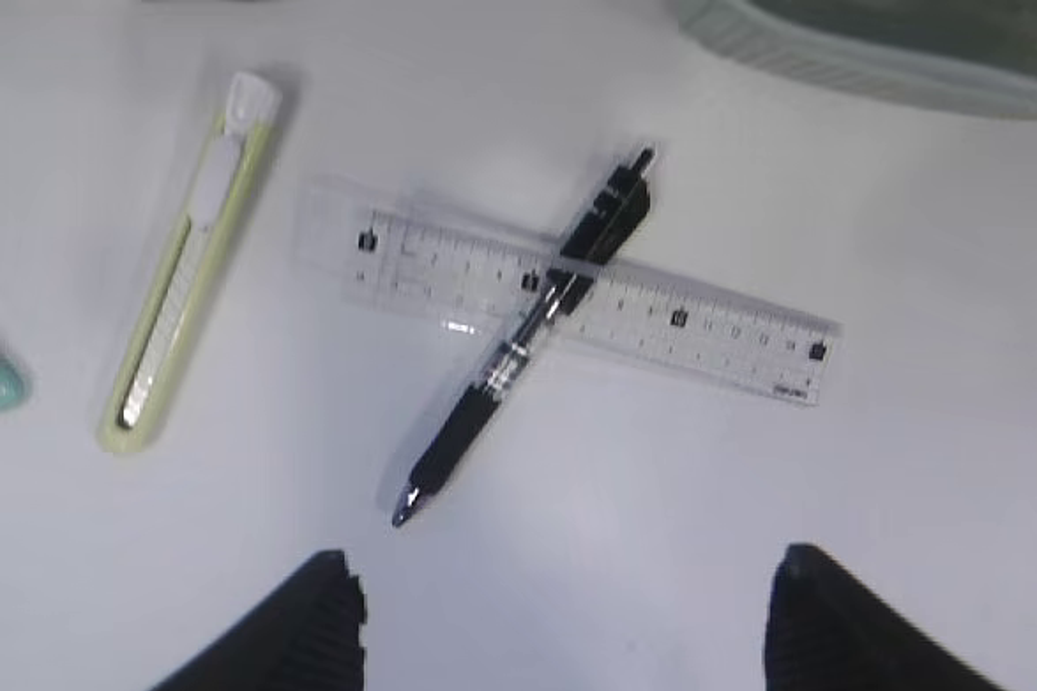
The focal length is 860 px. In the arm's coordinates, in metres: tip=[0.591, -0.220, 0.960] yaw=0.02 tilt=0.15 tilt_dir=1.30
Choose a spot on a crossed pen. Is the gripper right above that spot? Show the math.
Crossed pen: pixel (516, 345)
Going straight down, the gripper lands at: (528, 331)
Gap right in the image ≈ -0.004 m
Gap up in the image ≈ -0.005 m
Image right, in the arm's axes = (cos(yaw), sin(yaw)) = (cos(0.02), sin(0.02)) = (1.000, 0.020)
Image up, in the arm's axes = (-sin(yaw), cos(yaw)) = (-0.020, 1.000)
Move = gap right × image right + gap up × image up = -0.004 × (1.000, 0.020) + (-0.005) × (-0.020, 1.000) = (-0.004, -0.005) m
New position = tip + move = (0.591, -0.220) + (-0.004, -0.005) = (0.587, -0.225) m
Length of the move = √((-0.004)² + (-0.005)²) = 0.006 m
Lined up (within 0.02 m)? 0.006 < 0.02, so yes
